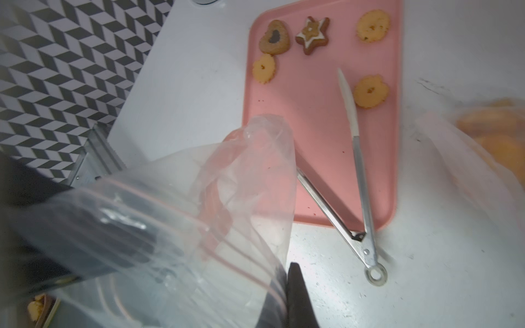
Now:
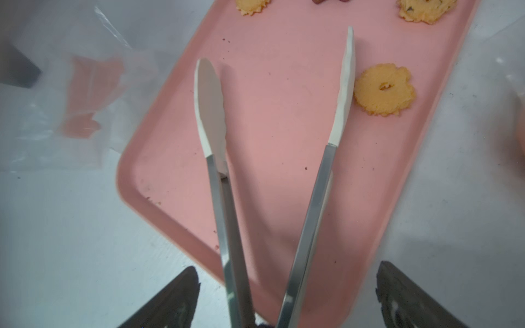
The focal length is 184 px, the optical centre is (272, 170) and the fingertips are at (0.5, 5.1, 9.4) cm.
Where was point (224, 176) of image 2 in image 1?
[303, 176]
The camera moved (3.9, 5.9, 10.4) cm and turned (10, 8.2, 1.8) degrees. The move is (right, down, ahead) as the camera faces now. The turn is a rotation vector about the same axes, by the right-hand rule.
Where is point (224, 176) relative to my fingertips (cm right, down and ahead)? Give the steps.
Same point in image 1: (303, 176)
Lens distortion: small
With the camera's turn undone = (303, 176) rotated by (-10, -8.2, -1.8) degrees = (277, 208)
Disparity in x = 277 − 224 = 53 px
Pixels from centre = 277 − 272 = 5 px
Depth = (focal length × move right − pixels from centre × move ahead) / disparity = (184 × 3.9 − 5 × 10.4) / 53 = (717.6 − 52) / 53 = 665.6 / 53 = 12.6 cm
Right of the camera = (x − centre x) × depth / focal length = (224 − 272) × 12.6 / 184 = -3.3 cm
Down from the camera = (y − centre y) × depth / focal length = (176 − 170) × 12.6 / 184 = 0.4 cm
Offset = (right, down, depth) − fingertips = (-3.3, 0.4, 12.6) − (0.5, 5.1, 9.4) = (-3.8, -4.7, 3.2) cm
Between the fingers? no
